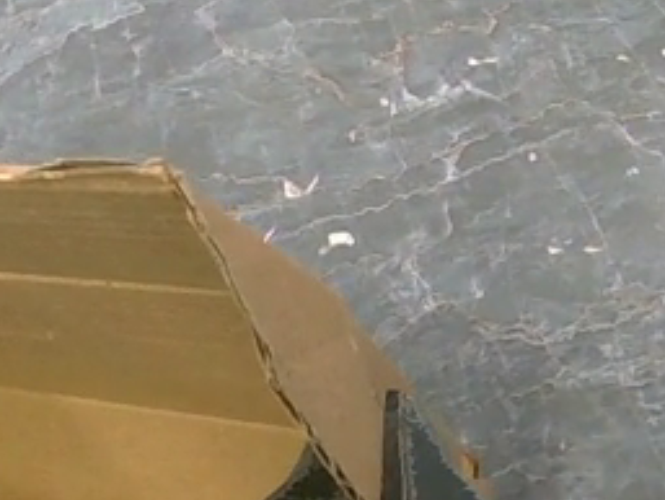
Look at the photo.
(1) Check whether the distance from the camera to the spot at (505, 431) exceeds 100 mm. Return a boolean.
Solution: True
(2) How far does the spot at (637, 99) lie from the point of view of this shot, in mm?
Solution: 307 mm.
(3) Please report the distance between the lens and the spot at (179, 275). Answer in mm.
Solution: 148 mm.
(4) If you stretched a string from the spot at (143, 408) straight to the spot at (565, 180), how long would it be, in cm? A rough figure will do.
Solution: 14 cm.
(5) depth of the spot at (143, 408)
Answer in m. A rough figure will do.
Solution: 0.23 m.
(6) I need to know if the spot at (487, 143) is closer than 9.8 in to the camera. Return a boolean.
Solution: False
